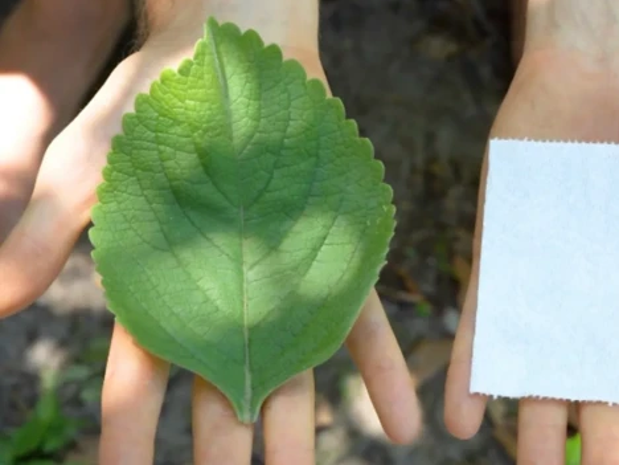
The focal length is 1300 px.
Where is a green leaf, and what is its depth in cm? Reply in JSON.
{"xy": [241, 217], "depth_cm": 47.3}
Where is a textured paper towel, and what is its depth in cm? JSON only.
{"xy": [614, 274], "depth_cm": 50.1}
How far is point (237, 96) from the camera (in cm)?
46.8
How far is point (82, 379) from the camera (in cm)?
60.9
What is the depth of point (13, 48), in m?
0.64
